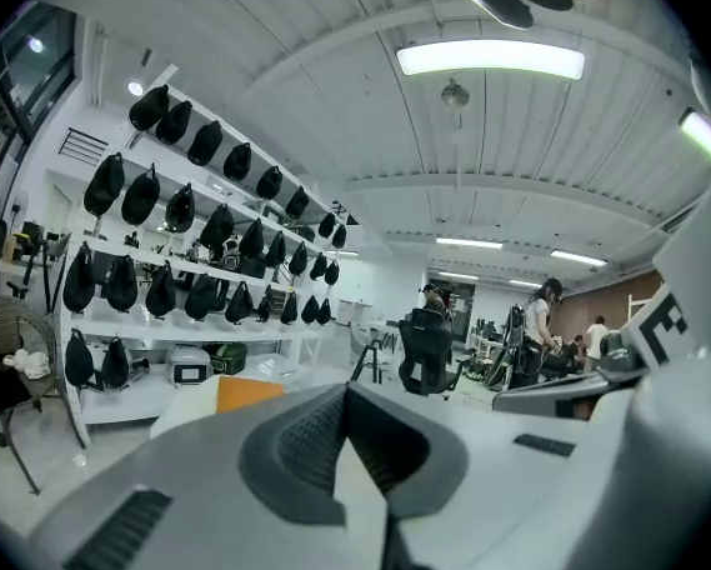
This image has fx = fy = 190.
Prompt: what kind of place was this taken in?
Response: it looks like a large indoor workshop or lab with a white ceiling.

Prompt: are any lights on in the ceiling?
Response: yes, several ceiling lights are on.

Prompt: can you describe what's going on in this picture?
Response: it's a wide, fisheye view of a bright indoor workspace with a white rack on the left holding rows of dark, bag-like items. a few people are around the room on the right, near chairs and equipment. part of a grey gripper fills the bottom of the view.

Prompt: Along the viewing direction, how far away is the spot at (434, 233) (feet)?
Response: 13.1 ft.

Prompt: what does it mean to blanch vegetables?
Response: boil them briefly, then cool them in ice water

Prompt: Camera-to-point at (245, 391) range (feet)?
Response: 3.0 ft.

